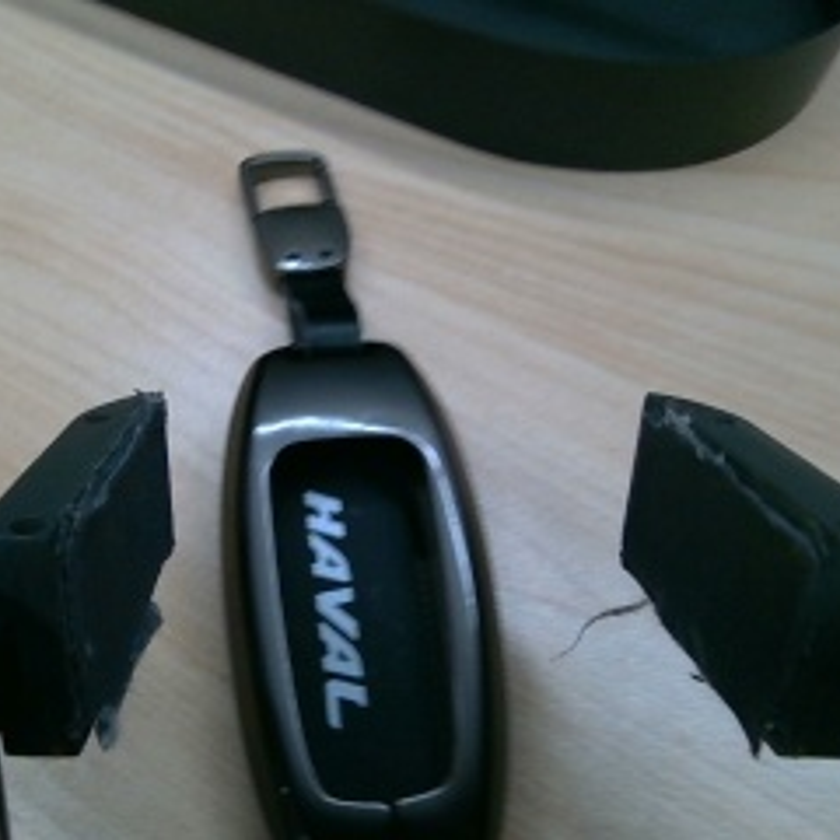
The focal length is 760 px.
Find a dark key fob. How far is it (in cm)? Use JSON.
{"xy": [358, 582], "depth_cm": 11.9}
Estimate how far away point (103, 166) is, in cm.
18.7
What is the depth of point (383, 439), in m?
0.125
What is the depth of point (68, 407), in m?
0.149
